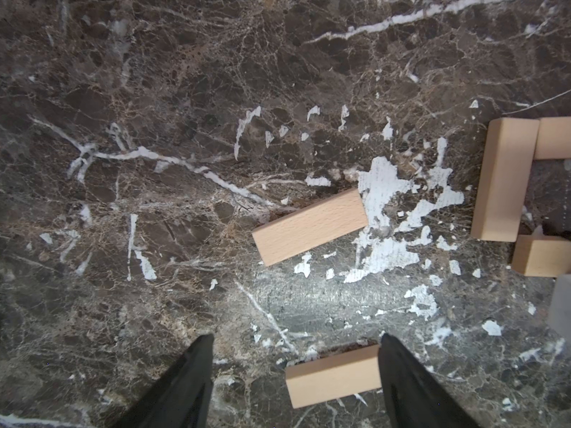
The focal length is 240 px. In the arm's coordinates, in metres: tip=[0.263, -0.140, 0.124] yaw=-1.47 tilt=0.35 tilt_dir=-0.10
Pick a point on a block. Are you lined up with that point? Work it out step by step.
Block: at (336, 216)
Where the gripper would land: (287, 259)
Error right in the picture ≈ 0.038 m
Error up in the picture ≈ 0.036 m
Picture right, in the arm's axes = (cos(yaw), sin(yaw)) = (cos(-1.47), sin(-1.47)) = (0.101, -0.995)
Picture up, in the arm's axes = (-sin(yaw), cos(yaw)) = (0.995, 0.101)
Move = error right * picture right + error up * picture up = 0.038 * (0.101, -0.995) + 0.036 * (0.995, 0.101) = (0.040, -0.034) m
Target = tip + move = (0.263, -0.140) + (0.040, -0.034) = (0.303, -0.174) m
Distance to move = sqrt(0.040^2 + (-0.034)^2) = 0.052 m
Lined up (within 0.02 m)? 0.052 >= 0.02, so no
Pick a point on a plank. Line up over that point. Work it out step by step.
Plank: at (512, 134)
Where the gripper would land: (287, 259)
Error right in the picture ≈ 0.171 m
Error up in the picture ≈ 0.094 m
Picture right, in the arm's axes = (cos(yaw), sin(yaw)) = (cos(-1.47), sin(-1.47)) = (0.101, -0.995)
Picture up, in the arm's axes = (-sin(yaw), cos(yaw)) = (0.995, 0.101)
Move = error right * picture right + error up * picture up = 0.171 * (0.101, -0.995) + 0.094 * (0.995, 0.101) = (0.111, -0.161) m
Target = tip + move = (0.263, -0.140) + (0.111, -0.161) = (0.374, -0.301) m
Distance to move = sqrt(0.111^2 + (-0.161)^2) = 0.196 m
Lined up already (within 0.02 m)? 0.196 >= 0.02, so no
